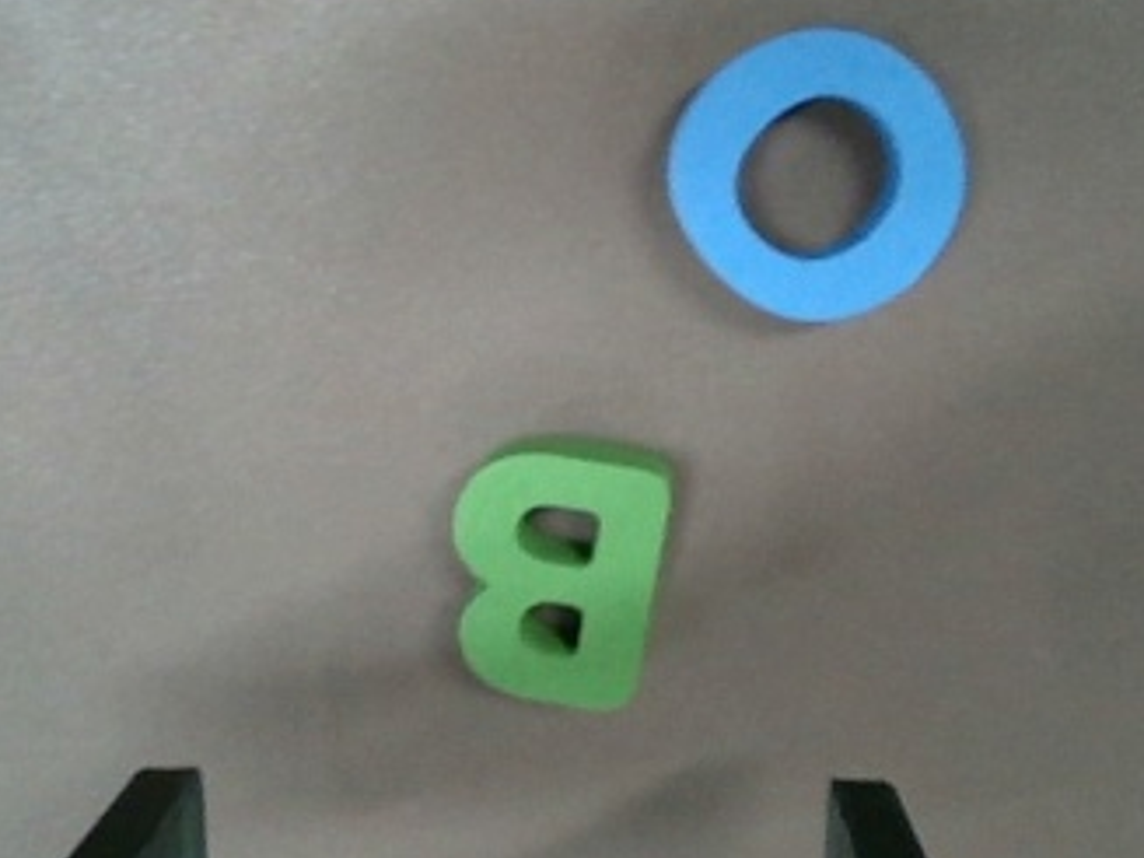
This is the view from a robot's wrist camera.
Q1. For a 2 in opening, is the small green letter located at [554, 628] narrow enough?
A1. Yep.

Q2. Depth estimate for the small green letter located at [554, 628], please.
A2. 17.0 cm.

